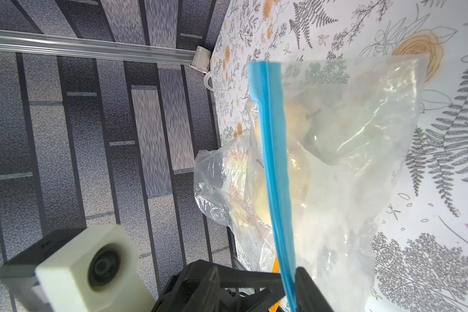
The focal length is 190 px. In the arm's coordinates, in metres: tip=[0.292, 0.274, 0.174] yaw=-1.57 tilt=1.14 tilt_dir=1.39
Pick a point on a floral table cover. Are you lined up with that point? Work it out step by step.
Floral table cover: pixel (447, 243)
Going straight down, the gripper lands at: (429, 209)
Offset right in the image ≈ 0.016 m
Offset up in the image ≈ -0.021 m
Image right, in the arm's axes = (cos(yaw), sin(yaw)) = (cos(-1.57), sin(-1.57)) = (0.001, -1.000)
Image up, in the arm's axes = (-sin(yaw), cos(yaw)) = (1.000, 0.001)
Move = offset right × image right + offset up × image up = 0.016 × (0.001, -1.000) + (-0.021) × (1.000, 0.001) = (-0.021, -0.016) m
New position = tip + move = (0.292, 0.274) + (-0.021, -0.016) = (0.271, 0.258) m
Distance to move = √((-0.021)² + (-0.016)²) = 0.026 m
Lined up (within 0.02 m)? 0.026 ≥ 0.02, so no
